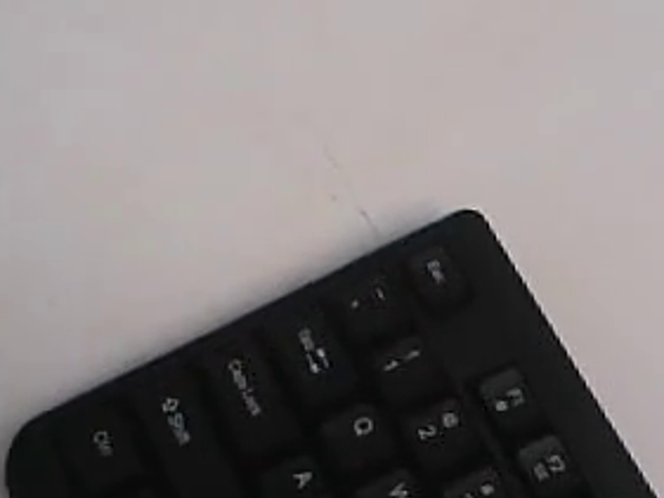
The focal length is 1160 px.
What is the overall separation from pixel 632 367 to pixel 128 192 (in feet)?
0.48

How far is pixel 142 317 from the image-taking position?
0.32 meters

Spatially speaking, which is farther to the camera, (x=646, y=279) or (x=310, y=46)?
(x=310, y=46)

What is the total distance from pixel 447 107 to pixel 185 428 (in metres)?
0.12

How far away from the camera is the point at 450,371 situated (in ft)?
0.94

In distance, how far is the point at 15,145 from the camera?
341mm

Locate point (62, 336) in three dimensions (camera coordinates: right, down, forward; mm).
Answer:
(-73, 24, 316)

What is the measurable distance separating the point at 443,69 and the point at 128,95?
0.303ft

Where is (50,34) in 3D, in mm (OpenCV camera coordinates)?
(-84, -64, 356)

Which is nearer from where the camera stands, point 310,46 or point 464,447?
point 464,447

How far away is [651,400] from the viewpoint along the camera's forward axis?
0.987 ft

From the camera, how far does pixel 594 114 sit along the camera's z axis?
1.107 ft

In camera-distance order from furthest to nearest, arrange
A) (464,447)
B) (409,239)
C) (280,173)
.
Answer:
(280,173)
(409,239)
(464,447)

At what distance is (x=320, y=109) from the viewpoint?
1.122 ft

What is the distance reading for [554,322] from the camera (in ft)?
1.02

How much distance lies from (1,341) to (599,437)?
0.524ft

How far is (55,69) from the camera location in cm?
35.1

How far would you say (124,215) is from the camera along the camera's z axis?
13.00 inches

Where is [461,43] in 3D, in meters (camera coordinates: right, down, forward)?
(0.039, -0.061, 0.349)

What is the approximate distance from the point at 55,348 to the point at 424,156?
0.380 feet

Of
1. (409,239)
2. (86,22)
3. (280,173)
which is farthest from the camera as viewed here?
(86,22)

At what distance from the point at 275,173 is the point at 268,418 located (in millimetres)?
82

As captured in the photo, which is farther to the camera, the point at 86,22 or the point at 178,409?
the point at 86,22
